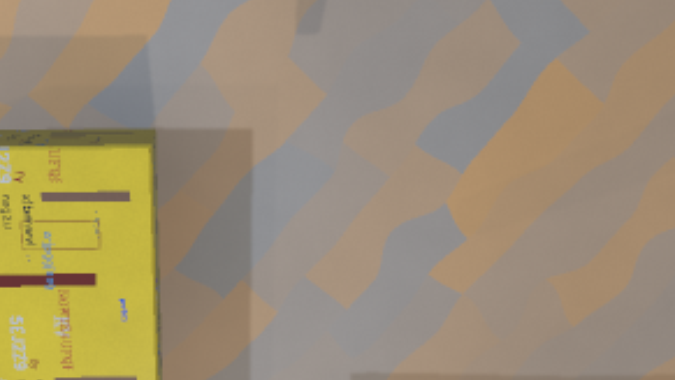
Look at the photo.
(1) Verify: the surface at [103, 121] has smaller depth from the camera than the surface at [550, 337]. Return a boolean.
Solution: True
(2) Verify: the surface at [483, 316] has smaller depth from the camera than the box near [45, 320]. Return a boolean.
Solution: False
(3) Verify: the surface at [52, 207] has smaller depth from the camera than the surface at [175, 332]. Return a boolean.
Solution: True
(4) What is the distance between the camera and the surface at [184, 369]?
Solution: 24.0 cm.
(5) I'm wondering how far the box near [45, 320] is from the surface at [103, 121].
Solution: 6.1 cm.
